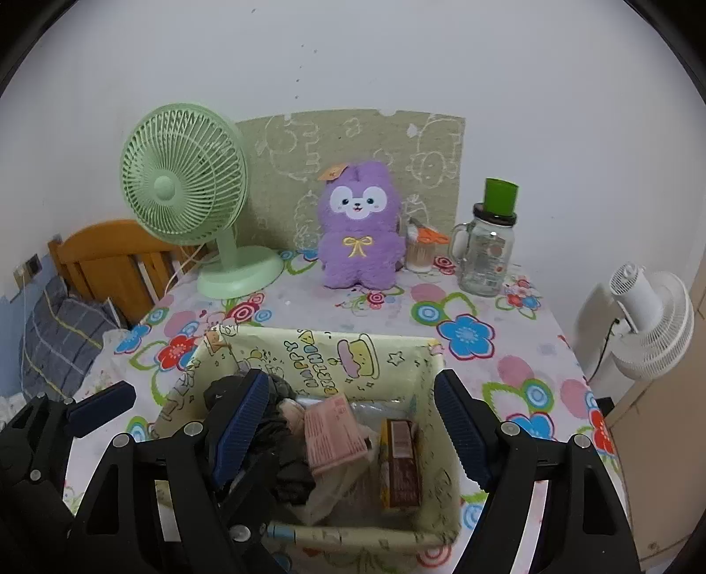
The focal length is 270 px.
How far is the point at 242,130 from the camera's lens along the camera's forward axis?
1.399 feet

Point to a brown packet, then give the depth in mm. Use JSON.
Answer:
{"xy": [399, 459], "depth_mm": 164}

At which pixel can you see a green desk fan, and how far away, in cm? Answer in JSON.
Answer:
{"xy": [190, 194], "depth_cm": 28.6}

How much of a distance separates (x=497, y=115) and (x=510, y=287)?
0.33 meters

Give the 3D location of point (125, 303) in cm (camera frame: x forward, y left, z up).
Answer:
(71.1, 78.7, -0.2)

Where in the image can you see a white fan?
(648, 318)

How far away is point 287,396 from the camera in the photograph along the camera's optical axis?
0.23m

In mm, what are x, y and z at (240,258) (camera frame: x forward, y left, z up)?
(485, 210, 84)

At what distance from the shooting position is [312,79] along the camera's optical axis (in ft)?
1.19

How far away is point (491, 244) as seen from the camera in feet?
1.19

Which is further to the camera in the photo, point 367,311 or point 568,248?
point 568,248

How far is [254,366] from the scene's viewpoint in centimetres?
23.8

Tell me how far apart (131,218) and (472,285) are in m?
0.83

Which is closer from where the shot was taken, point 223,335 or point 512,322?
point 223,335

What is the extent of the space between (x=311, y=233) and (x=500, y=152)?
0.41m

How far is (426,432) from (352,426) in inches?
2.06

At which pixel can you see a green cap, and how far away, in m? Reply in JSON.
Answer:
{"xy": [501, 197], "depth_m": 0.326}

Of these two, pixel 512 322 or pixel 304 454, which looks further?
pixel 512 322

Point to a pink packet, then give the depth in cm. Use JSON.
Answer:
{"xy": [336, 428], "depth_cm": 17.9}

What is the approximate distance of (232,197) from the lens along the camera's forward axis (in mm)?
320

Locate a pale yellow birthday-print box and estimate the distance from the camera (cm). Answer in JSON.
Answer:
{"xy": [336, 353], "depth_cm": 21.8}

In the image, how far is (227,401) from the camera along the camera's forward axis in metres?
0.09

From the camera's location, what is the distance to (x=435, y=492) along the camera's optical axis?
126 millimetres
